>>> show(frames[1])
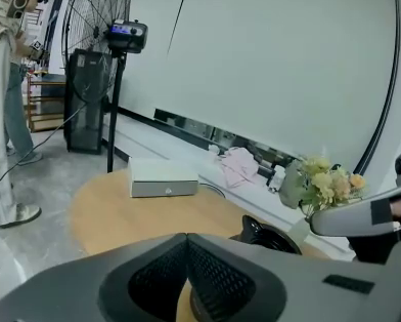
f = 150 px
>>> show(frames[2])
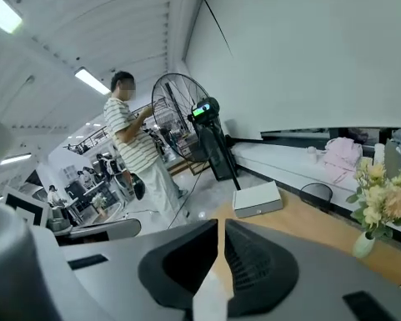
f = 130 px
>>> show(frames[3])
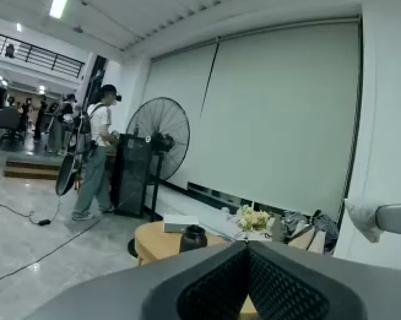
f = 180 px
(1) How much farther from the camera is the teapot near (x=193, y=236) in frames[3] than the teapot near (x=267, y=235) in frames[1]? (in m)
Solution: 0.65 m
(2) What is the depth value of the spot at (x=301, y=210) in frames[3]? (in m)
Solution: 1.44 m
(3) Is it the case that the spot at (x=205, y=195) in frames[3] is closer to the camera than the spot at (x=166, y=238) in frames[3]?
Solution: no
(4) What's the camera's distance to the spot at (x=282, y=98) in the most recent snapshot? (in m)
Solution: 1.61 m
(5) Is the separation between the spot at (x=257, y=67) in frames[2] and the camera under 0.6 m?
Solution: no
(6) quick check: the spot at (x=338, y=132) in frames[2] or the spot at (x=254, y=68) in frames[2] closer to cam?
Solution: the spot at (x=338, y=132) in frames[2]
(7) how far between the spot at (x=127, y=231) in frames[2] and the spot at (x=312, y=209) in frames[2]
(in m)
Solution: 0.65 m
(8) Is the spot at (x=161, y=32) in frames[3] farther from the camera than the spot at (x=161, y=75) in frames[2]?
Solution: no
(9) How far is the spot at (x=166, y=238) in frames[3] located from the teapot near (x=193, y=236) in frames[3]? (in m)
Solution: 0.39 m
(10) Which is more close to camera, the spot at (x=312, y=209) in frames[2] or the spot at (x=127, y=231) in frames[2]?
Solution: the spot at (x=127, y=231) in frames[2]
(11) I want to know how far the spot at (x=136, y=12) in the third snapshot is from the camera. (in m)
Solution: 2.50 m
